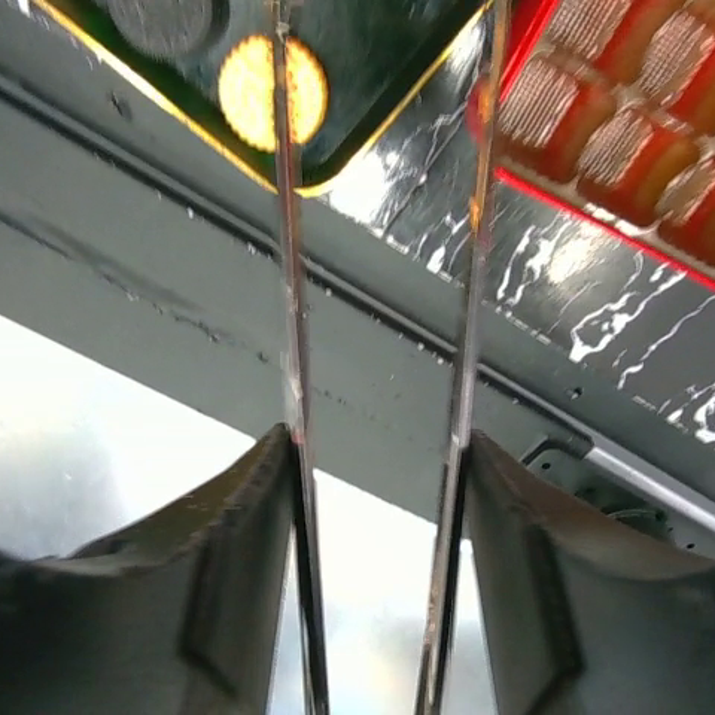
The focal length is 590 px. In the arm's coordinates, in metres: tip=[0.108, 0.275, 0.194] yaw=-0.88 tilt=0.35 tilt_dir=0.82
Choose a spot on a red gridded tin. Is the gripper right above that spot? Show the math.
Red gridded tin: pixel (681, 134)
Spot straight below the gripper: (399, 226)
Gap right in the picture: about 0.133 m
Gap up in the picture: about 0.048 m
Picture right, in the arm's axes = (cos(yaw), sin(yaw)) = (cos(-0.88), sin(-0.88)) = (0.637, -0.771)
Picture up, in the arm's axes = (-sin(yaw), cos(yaw)) = (0.771, 0.637)
Move = gap right * picture right + gap up * picture up = 0.133 * (0.637, -0.771) + 0.048 * (0.771, 0.637) = (0.122, -0.072) m
New position = tip + move = (0.108, 0.275) + (0.122, -0.072) = (0.230, 0.203) m
Length of the move = sqrt(0.122^2 + (-0.072)^2) = 0.142 m
Lined up (within 0.02 m)? 0.142 >= 0.02, so no
